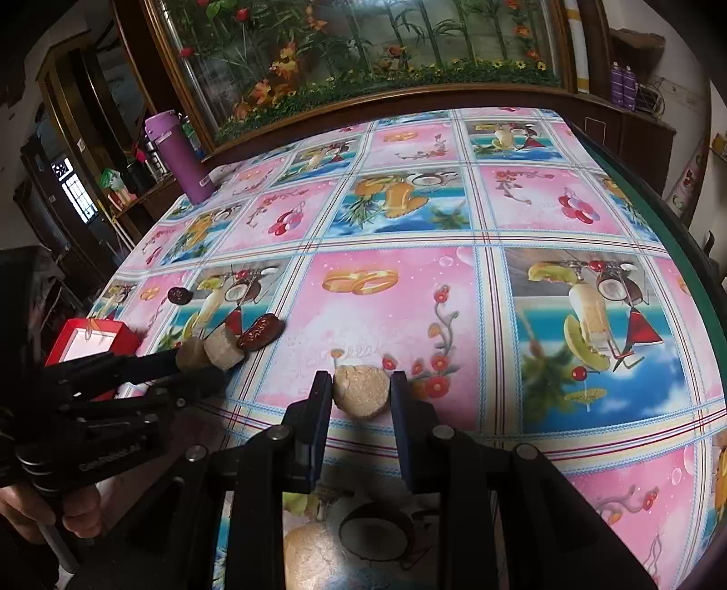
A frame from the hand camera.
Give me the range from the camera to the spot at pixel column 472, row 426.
~11.2 cm
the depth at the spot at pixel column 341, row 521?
~9.8 cm
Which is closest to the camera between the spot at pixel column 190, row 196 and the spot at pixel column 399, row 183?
The spot at pixel column 399, row 183
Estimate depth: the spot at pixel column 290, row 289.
~20.7 cm
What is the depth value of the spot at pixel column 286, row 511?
~10.5 cm
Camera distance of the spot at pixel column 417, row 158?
~30.8 cm
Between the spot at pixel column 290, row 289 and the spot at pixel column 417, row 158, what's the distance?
~23.4 cm
